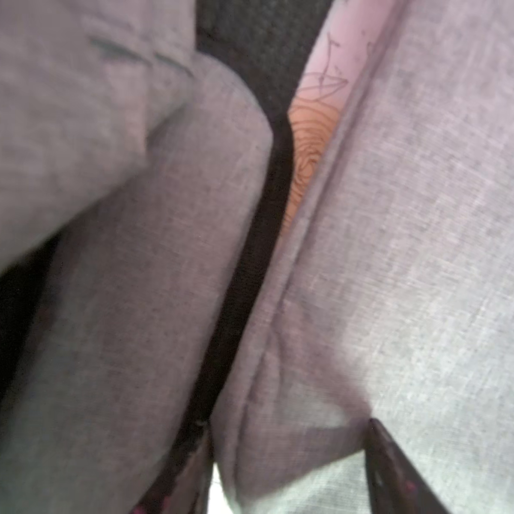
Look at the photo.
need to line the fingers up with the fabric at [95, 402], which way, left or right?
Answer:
left
